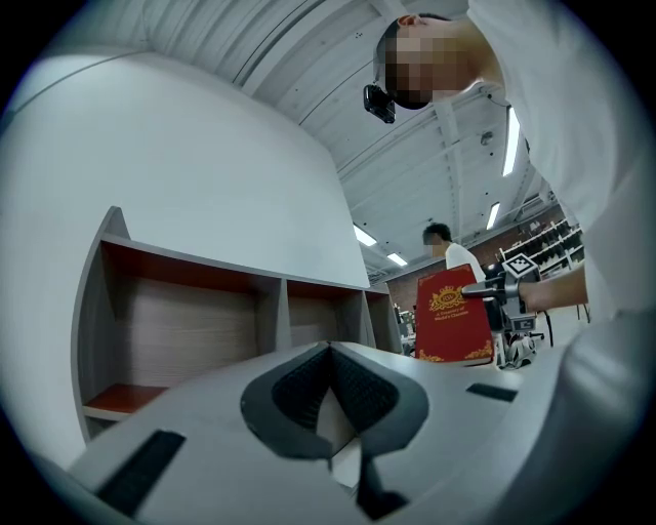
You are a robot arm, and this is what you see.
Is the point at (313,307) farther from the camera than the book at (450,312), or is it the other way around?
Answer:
The point at (313,307)
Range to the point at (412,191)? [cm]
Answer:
About 223.5 centimeters
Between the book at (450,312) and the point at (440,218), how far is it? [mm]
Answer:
About 3632 millimeters
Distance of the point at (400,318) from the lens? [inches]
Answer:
About 96.3 inches
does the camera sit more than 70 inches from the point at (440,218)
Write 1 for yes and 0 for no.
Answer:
1
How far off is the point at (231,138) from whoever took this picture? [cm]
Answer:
About 50.6 centimeters
